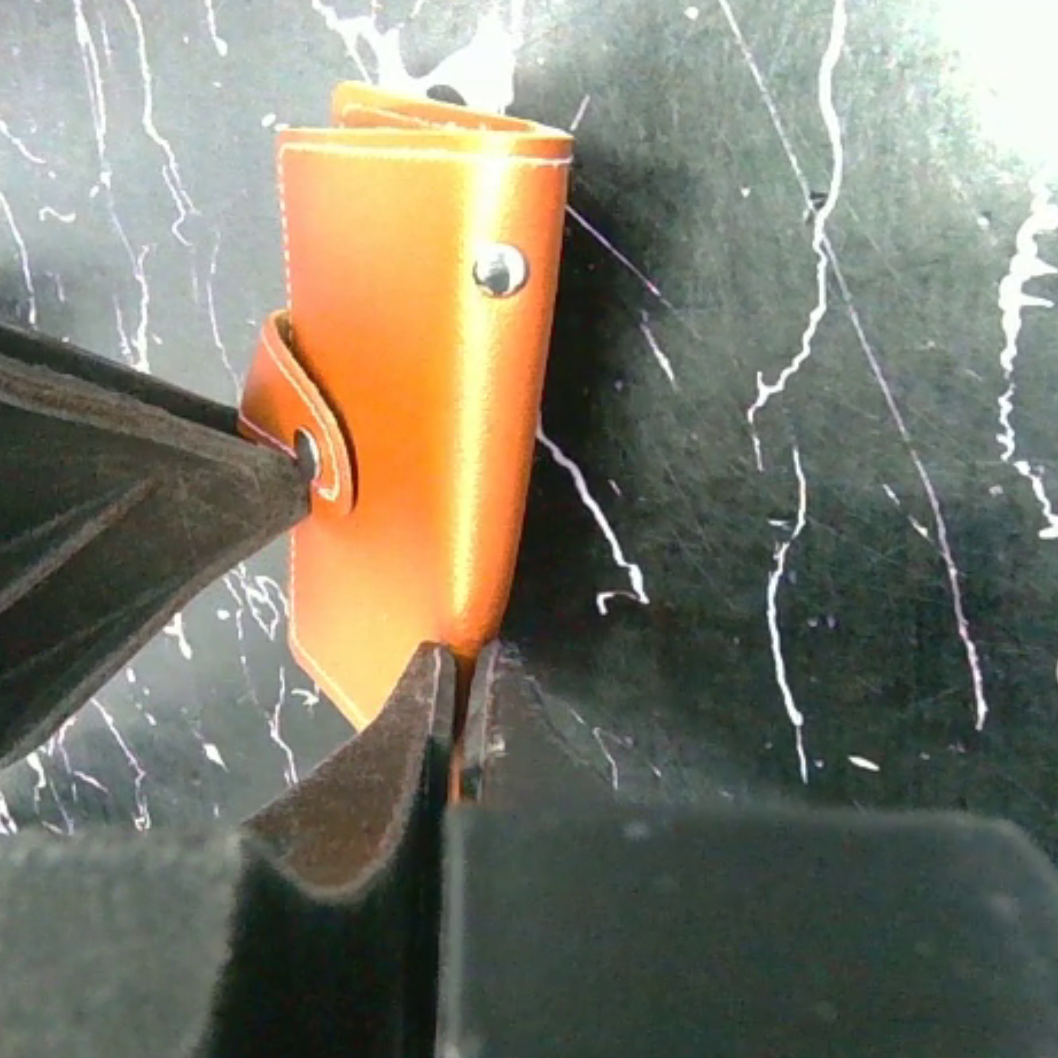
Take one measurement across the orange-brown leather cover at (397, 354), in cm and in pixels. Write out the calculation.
Physical span ~ 10.5 cm
Endpoints: (348, 715), (432, 102)
Span in pixels = sqrt((432 - 348)**2 + (715 - 102)**2) = 619 px
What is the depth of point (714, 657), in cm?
16.4
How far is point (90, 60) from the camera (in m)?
0.211
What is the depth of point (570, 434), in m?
0.168
